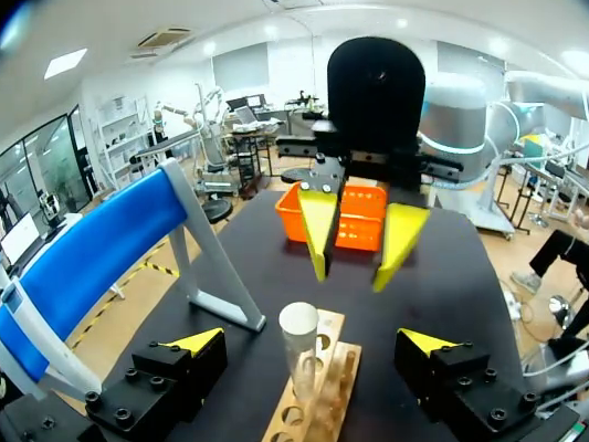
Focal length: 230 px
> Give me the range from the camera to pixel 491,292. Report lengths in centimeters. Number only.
33.5
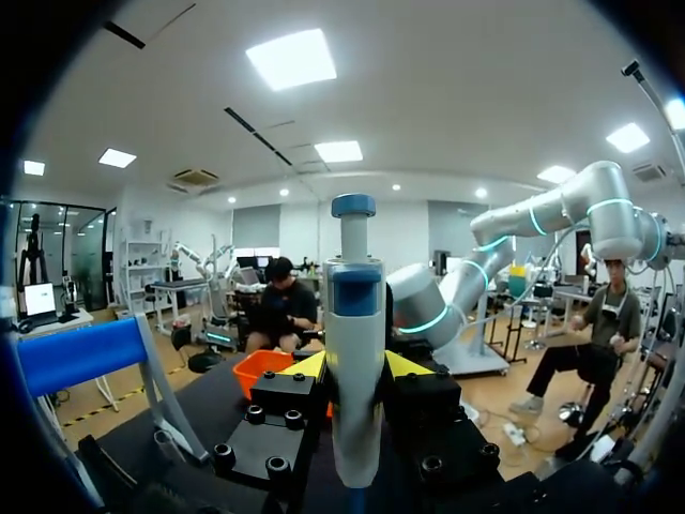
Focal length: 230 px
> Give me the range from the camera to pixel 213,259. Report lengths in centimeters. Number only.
272.1
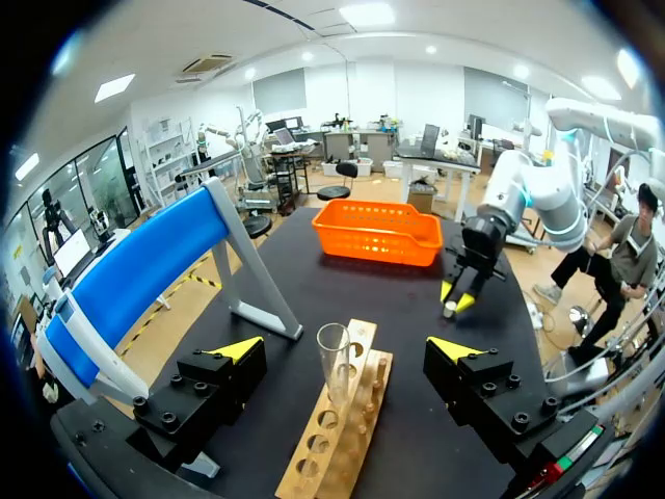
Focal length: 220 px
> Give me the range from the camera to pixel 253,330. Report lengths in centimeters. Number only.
37.2
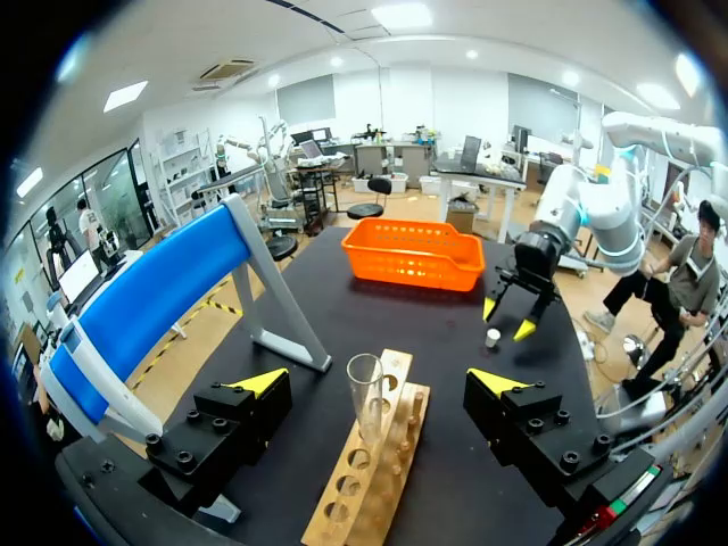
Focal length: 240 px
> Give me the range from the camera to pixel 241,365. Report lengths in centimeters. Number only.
36.1
